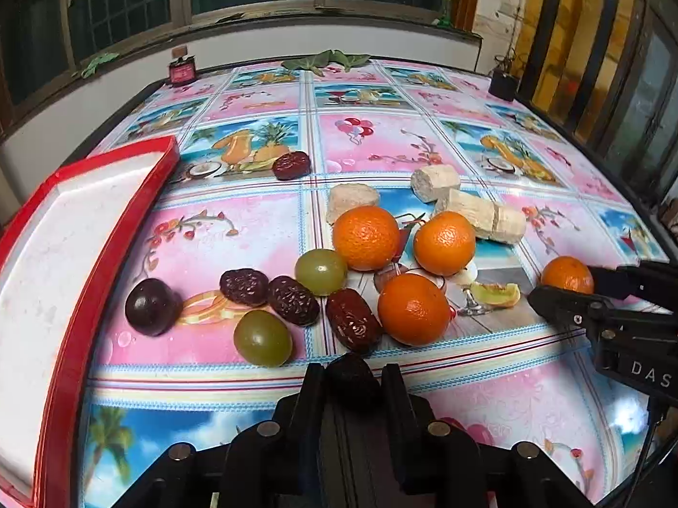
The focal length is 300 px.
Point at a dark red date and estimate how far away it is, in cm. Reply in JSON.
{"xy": [353, 380], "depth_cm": 11.2}
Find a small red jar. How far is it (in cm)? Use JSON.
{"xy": [181, 71], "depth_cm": 38.4}
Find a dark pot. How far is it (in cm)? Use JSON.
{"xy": [504, 84], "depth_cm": 42.3}
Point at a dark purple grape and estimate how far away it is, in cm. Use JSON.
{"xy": [150, 306], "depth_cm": 11.9}
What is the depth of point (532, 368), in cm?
13.5
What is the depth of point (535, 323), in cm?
15.1
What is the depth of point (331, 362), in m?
0.12
